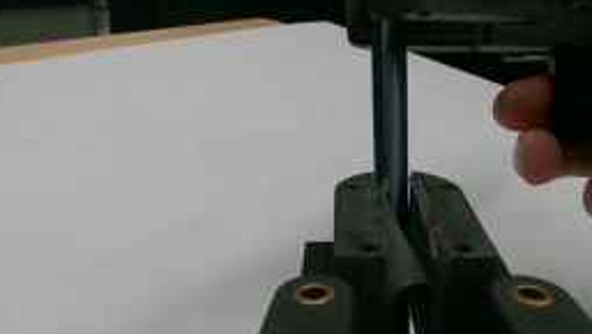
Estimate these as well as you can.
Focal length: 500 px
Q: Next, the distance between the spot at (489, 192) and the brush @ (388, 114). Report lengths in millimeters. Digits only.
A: 227
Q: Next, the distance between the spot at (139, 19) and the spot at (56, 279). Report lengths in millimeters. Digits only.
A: 1932
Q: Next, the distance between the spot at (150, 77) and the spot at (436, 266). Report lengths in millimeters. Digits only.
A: 356
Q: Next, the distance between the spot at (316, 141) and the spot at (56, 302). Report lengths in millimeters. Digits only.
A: 184
